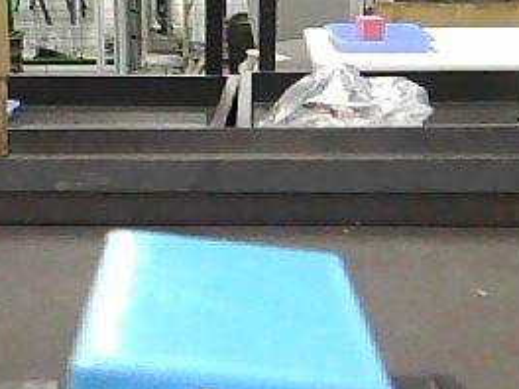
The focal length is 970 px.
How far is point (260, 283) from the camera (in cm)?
10.6
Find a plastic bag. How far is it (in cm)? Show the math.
Location: (333, 95)
Edges: (284, 95), (427, 95)
Span in the image = 427 − 284 = 143 px
Real span ≈ 25.7 cm
Distance = focal length × real span / span in the image = 970 × 25.7 / 143 = 174.3 cm
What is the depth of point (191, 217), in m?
1.04
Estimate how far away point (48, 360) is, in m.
0.76
